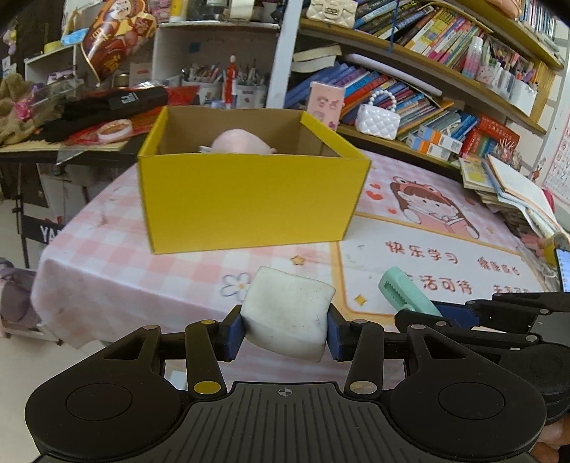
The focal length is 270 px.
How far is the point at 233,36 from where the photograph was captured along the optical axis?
29.04 inches

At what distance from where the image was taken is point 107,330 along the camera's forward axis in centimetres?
29.4

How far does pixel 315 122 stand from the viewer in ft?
1.245

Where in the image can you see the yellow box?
[249, 199]

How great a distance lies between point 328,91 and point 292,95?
8.14 inches

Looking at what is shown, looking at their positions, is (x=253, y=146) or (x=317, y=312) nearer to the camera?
(x=317, y=312)

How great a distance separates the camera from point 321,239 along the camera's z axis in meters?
0.334

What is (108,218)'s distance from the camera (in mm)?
300

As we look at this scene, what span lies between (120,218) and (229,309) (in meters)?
0.203

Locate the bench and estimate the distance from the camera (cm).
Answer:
[106,270], 23.8 cm

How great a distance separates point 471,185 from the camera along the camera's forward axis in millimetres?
561

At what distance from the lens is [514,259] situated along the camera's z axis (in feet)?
1.385

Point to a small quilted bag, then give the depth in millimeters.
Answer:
(377, 120), 658 millimeters

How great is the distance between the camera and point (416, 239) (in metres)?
0.389

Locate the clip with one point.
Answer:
(402, 291)

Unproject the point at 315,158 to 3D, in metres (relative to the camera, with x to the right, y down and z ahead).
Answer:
(0.027, -0.084, 0.249)

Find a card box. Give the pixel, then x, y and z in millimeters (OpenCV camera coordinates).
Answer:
(326, 103), at (88, -318, 533)

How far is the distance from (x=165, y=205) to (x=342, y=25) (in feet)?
2.066

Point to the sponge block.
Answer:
(288, 313)

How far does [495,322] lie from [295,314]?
156 mm

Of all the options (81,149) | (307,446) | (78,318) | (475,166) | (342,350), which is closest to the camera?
(307,446)

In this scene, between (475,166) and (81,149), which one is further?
(475,166)

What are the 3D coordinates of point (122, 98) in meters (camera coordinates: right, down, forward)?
(-0.414, -0.370, 0.498)
